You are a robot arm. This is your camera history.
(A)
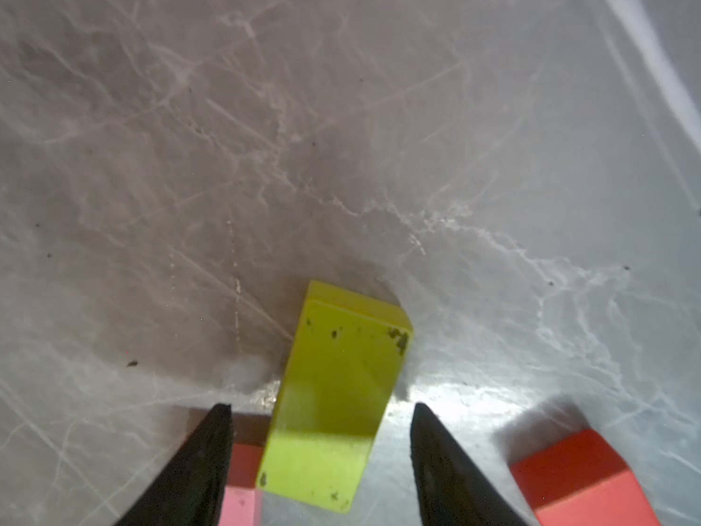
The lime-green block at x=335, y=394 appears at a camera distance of 8.7cm.
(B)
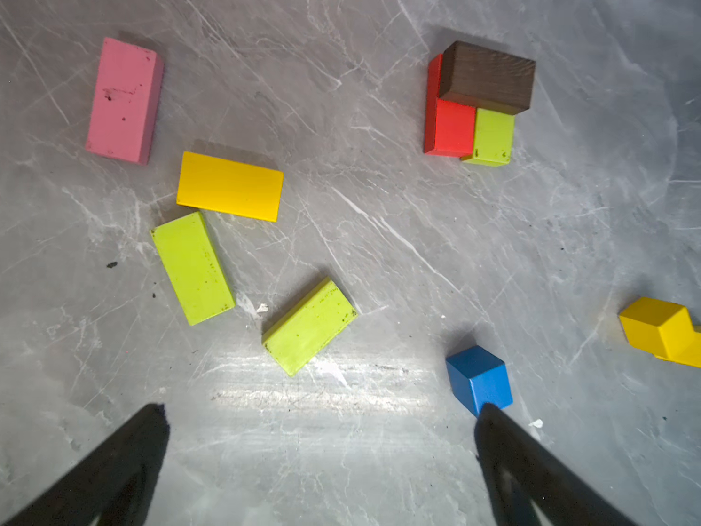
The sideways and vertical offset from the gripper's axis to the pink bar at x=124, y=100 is 10.9cm to the left and 7.4cm up.
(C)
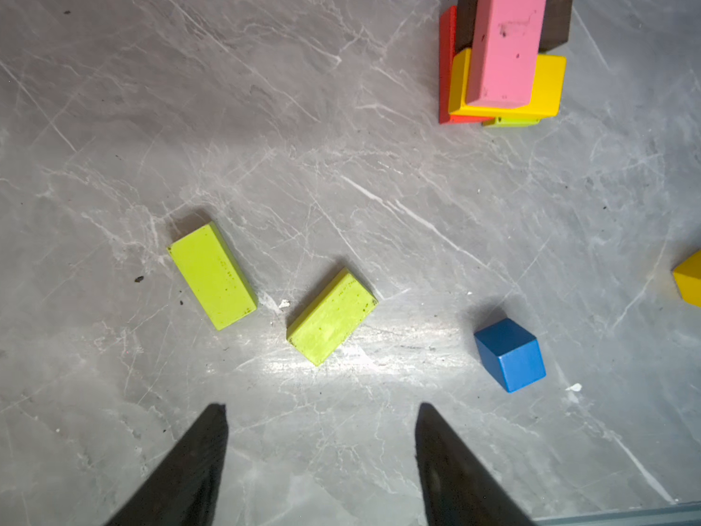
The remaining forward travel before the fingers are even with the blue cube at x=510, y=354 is 9.6cm.
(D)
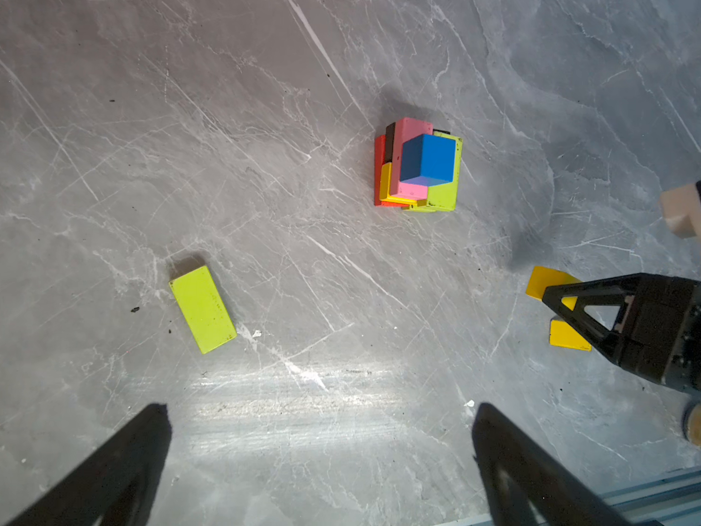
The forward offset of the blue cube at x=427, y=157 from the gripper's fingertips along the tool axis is 17.3cm.
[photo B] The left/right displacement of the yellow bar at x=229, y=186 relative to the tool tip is 5.3cm to the left.
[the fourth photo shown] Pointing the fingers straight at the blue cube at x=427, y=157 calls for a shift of 8.2cm to the right and 3.5cm up.
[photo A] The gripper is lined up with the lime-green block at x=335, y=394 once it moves 0.5cm to the right and 1.4cm up.
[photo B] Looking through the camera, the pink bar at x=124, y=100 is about 18.0cm away.
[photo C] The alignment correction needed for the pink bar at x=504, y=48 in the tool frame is 9.7cm to the right and 9.8cm up.
